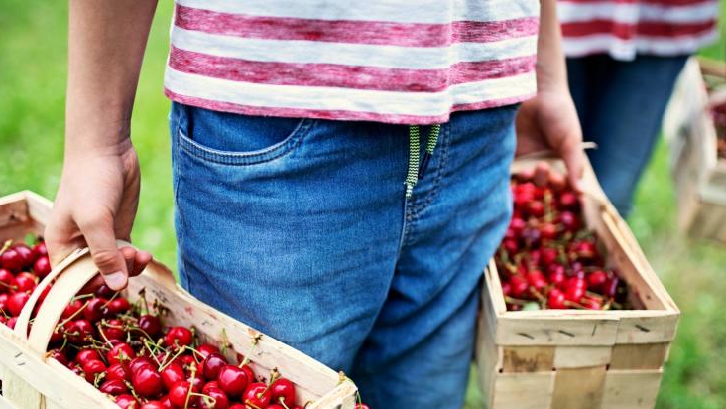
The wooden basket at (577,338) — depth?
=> 101.1 cm
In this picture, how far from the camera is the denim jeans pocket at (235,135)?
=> 80.6 cm
